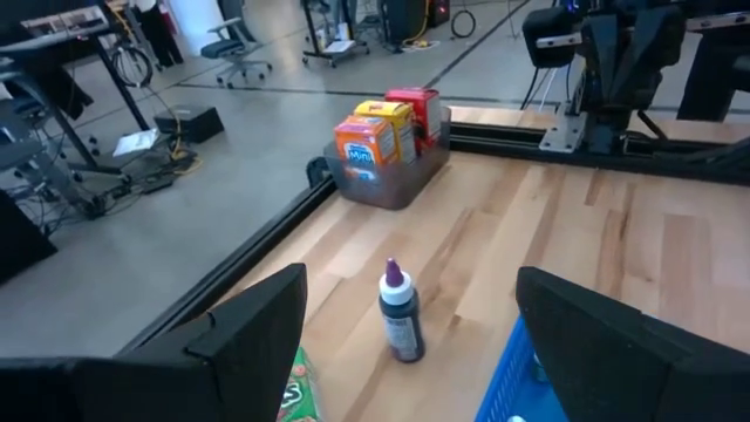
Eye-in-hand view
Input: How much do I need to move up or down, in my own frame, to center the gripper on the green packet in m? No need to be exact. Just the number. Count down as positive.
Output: 0.19
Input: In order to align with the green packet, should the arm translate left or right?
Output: left
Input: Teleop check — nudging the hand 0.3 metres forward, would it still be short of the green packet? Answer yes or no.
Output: no
